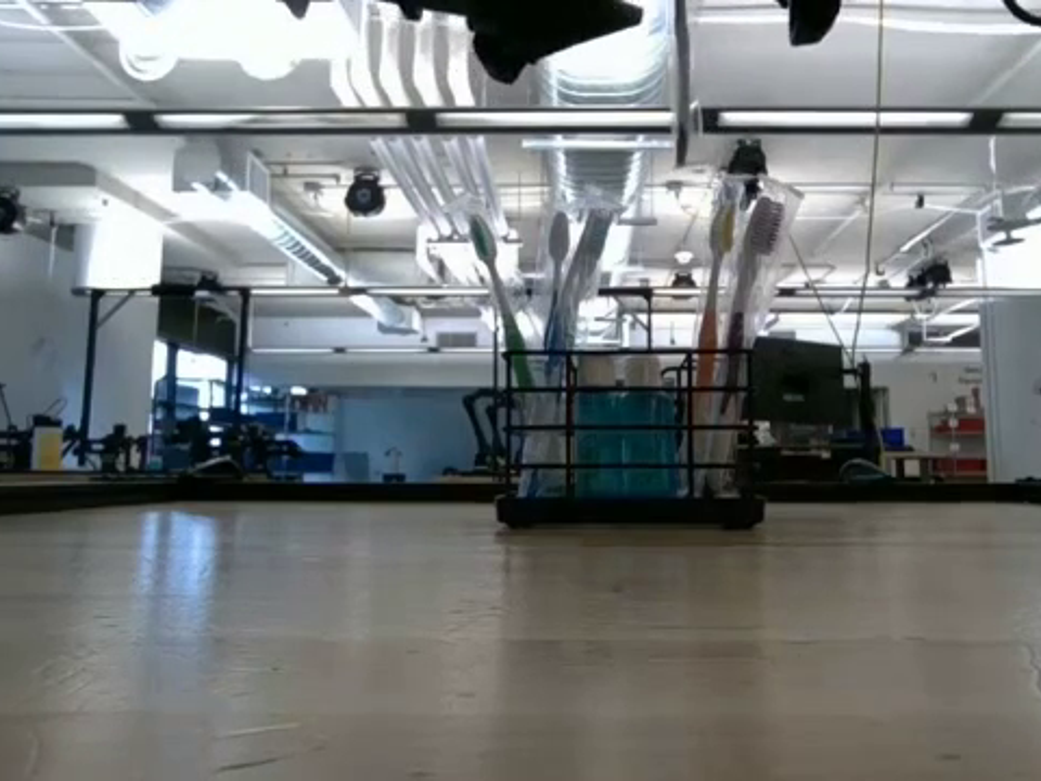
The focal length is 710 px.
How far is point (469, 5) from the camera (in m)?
0.417
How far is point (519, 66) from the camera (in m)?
0.485
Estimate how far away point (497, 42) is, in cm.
46.7
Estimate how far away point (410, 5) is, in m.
0.430
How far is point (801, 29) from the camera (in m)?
0.448
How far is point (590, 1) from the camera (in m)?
0.447
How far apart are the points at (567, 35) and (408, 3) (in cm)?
9.8
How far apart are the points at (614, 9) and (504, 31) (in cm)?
7.3
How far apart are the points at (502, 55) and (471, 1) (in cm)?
6.1
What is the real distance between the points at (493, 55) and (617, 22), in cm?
8.7
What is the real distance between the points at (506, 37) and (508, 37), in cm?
0.2
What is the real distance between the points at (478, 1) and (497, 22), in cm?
1.9
